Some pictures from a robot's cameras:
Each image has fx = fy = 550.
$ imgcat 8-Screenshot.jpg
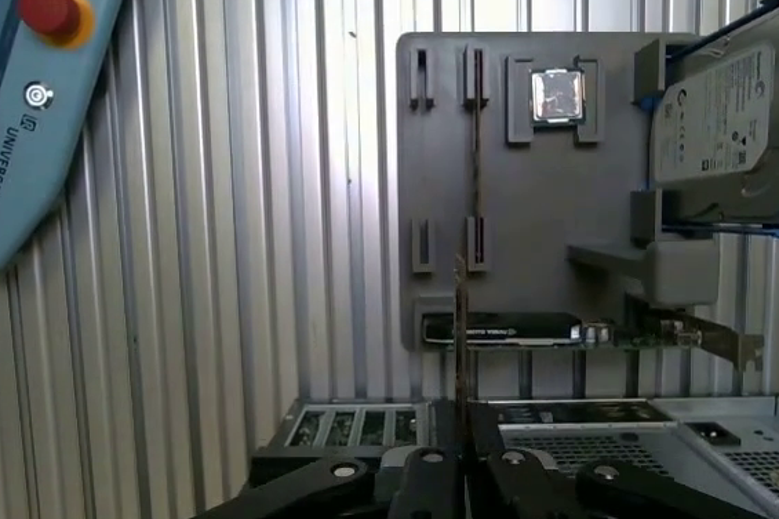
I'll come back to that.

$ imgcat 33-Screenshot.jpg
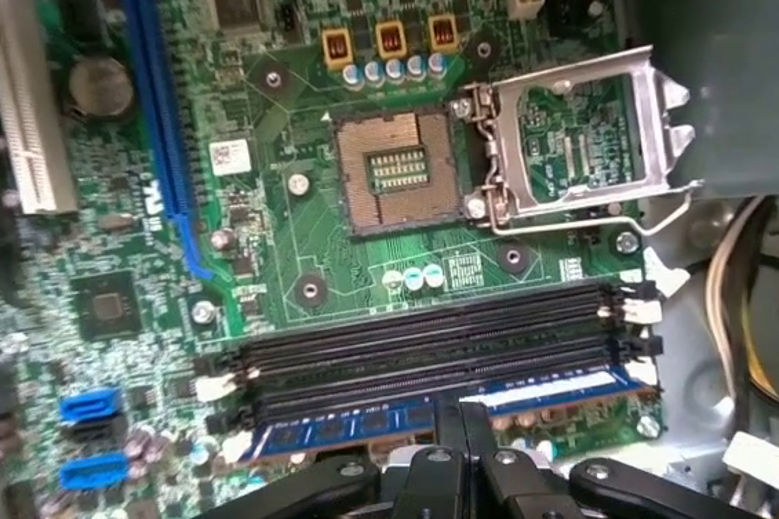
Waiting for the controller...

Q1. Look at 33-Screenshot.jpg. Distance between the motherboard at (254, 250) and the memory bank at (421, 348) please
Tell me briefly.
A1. Looks like 6.9 cm.

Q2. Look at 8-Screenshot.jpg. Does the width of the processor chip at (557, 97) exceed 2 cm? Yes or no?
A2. yes

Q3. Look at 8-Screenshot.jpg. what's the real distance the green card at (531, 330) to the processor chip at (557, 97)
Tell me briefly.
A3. Roughly 15.6 cm in a straight line.

